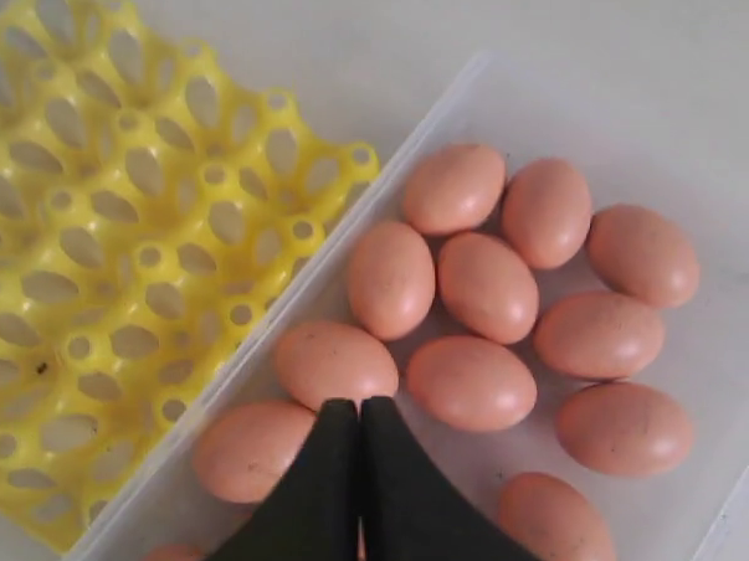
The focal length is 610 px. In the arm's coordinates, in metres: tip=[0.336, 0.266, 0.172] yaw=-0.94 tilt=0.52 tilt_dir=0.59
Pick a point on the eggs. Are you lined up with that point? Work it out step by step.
Eggs: at (490, 286)
Spot straight below the gripper: (334, 399)
Offset right in the picture ≈ 0.067 m
Offset up in the picture ≈ 0.054 m
Picture right, in the arm's axes = (cos(yaw), sin(yaw)) = (cos(-0.94), sin(-0.94)) = (0.590, -0.808)
Picture up, in the arm's axes = (-sin(yaw), cos(yaw)) = (0.808, 0.590)
Move = offset right · picture right + offset up · picture up = 0.067 · (0.590, -0.808) + 0.054 · (0.808, 0.590) = (0.083, -0.022) m
Target = tip + move = (0.336, 0.266) + (0.083, -0.022) = (0.419, 0.244) m
Distance to move = √(0.083² + (-0.022)²) = 0.086 m
Lined up (within 0.02 m)? 0.086 ≥ 0.02, so no
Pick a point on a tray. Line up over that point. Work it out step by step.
Tray: at (114, 248)
Spot straight below the gripper: (334, 399)
Offset right in the picture ≈ -0.105 m
Offset up in the picture ≈ 0.069 m
Picture right, in the arm's axes = (cos(yaw), sin(yaw)) = (cos(-0.94), sin(-0.94)) = (0.590, -0.808)
Picture up, in the arm's axes = (-sin(yaw), cos(yaw)) = (0.808, 0.590)
Move = offset right · picture right + offset up · picture up = -0.105 · (0.590, -0.808) + 0.069 · (0.808, 0.590) = (-0.006, 0.126) m
Target = tip + move = (0.336, 0.266) + (-0.006, 0.126) = (0.330, 0.392) m
Distance to move = √((-0.006)² + 0.126²) = 0.126 m
Lined up before the move (within 0.02 m)? 0.126 ≥ 0.02, so no
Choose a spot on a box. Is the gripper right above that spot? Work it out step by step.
Box: at (713, 360)
Spot straight below the gripper: (334, 399)
Offset right in the picture ≈ 0.197 m
Offset up in the picture ≈ 0.024 m
Picture right, in the arm's axes = (cos(yaw), sin(yaw)) = (cos(-0.94), sin(-0.94)) = (0.590, -0.808)
Picture up, in the arm's axes = (-sin(yaw), cos(yaw)) = (0.808, 0.590)
Move = offset right · picture right + offset up · picture up = 0.197 · (0.590, -0.808) + 0.024 · (0.808, 0.590) = (0.136, -0.145) m
Target = tip + move = (0.336, 0.266) + (0.136, -0.145) = (0.472, 0.121) m
Distance to move = √(0.136² + (-0.145)²) = 0.199 m
Lined up (within 0.02 m)? 0.199 ≥ 0.02, so no
